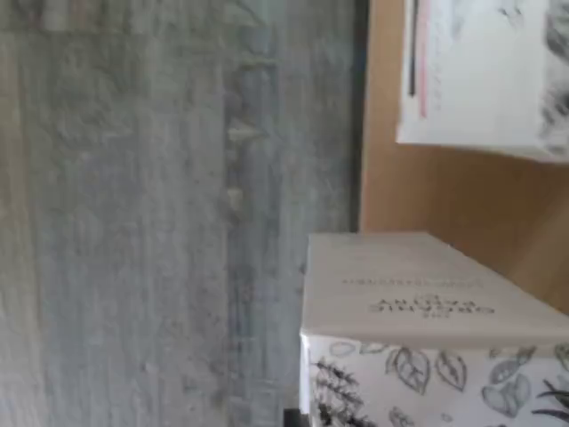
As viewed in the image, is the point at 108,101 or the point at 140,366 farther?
the point at 140,366

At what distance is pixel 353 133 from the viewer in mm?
402

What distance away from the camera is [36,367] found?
419 mm

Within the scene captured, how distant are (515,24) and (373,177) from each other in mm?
177

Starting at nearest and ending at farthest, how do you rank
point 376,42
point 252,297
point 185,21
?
point 376,42 < point 185,21 < point 252,297

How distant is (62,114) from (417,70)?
254 mm

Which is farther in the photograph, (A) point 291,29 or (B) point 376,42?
(A) point 291,29

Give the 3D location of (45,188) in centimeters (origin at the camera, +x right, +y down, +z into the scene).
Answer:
(-18.1, -2.6, 39.7)

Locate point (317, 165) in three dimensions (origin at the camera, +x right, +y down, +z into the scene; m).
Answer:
(0.019, -0.043, 0.405)

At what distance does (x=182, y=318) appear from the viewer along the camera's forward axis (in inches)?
16.47

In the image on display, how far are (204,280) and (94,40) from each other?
0.190 m

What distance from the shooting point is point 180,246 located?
409 mm

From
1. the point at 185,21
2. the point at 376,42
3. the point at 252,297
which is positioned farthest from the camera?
the point at 252,297

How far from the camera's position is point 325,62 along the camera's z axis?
39.3cm

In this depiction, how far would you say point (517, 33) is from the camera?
0.164 m

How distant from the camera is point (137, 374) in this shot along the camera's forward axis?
0.424 meters

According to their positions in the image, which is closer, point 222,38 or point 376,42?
point 376,42

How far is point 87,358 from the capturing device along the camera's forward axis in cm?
42.0

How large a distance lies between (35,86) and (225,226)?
167 mm

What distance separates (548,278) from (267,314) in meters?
0.202

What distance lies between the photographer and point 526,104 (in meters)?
0.160

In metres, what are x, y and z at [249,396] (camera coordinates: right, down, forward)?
(-0.034, 0.139, 0.432)

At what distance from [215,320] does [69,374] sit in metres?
0.121
